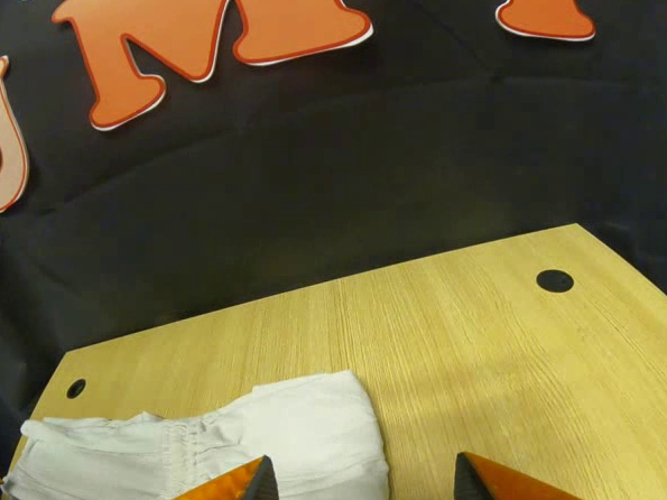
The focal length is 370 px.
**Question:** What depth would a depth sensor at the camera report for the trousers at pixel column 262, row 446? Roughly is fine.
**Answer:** I'd say 301 millimeters.

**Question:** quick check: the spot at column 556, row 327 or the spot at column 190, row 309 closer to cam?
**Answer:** Looks like the spot at column 556, row 327.

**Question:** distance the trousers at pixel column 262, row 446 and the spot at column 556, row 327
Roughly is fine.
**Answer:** I get 368 millimeters.

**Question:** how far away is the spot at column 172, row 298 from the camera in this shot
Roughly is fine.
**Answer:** Somewhere near 563 millimeters.

